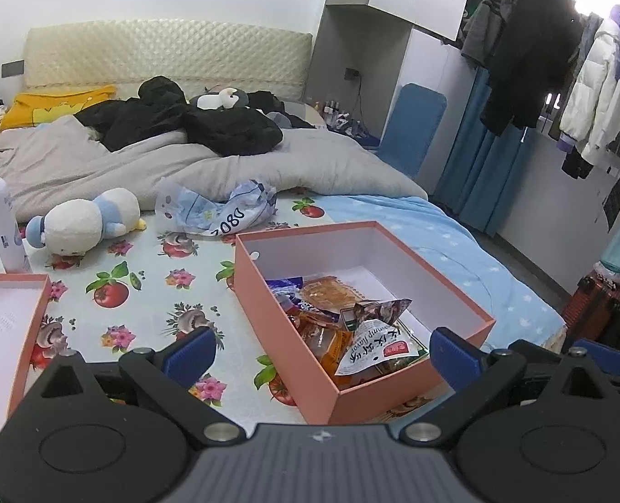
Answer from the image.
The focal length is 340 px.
| depth offset the spot at (454, 214) relative to the spot at (325, 163) | 149.0 centimeters. |
| nearer the camera, the spot at (552, 4) or the spot at (191, 205) | The spot at (191, 205). |
| dist the spot at (353, 149) to the spot at (191, 205) | 70.0 centimeters. |
| depth reading for the spot at (56, 77) | 132.9 centimeters. |
| viewer distance to the spot at (278, 174) | 93.5 centimeters. |
| the spot at (353, 149) camera depth | 124.0 centimeters. |
| true distance the spot at (56, 77) to the spot at (278, 174) | 159.6 centimeters. |
